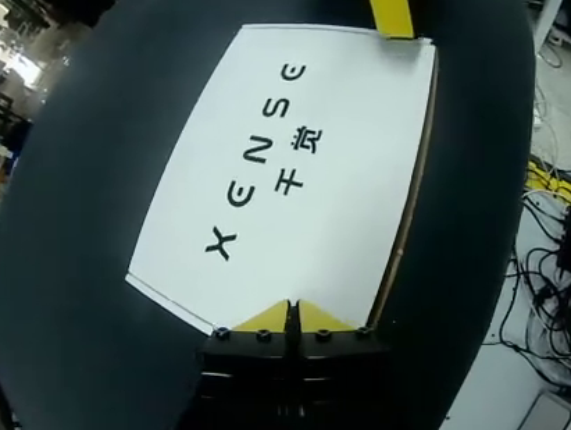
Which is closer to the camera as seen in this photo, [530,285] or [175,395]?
[175,395]

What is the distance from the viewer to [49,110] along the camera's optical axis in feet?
1.230

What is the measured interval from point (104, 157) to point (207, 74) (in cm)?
14.3

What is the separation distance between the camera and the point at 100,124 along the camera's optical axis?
0.290 m

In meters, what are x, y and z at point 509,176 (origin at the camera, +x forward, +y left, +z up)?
(0.147, -0.143, 0.023)

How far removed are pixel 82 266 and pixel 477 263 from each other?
1.106ft

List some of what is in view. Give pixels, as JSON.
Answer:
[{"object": "white box", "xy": [279, 163]}]

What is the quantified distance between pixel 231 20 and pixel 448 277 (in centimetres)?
31.2

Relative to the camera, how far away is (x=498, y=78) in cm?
16.0

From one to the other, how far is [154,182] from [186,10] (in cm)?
24.8

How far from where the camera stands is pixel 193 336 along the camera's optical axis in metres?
0.191

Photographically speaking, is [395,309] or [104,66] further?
[104,66]

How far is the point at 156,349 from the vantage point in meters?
0.198

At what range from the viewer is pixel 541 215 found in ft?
2.148

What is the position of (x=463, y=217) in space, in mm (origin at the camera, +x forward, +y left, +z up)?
(153, -106, -3)

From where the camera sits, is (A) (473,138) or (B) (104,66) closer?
(A) (473,138)

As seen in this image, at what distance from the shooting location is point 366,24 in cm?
20.8

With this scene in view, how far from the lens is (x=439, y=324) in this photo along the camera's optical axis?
14.4cm
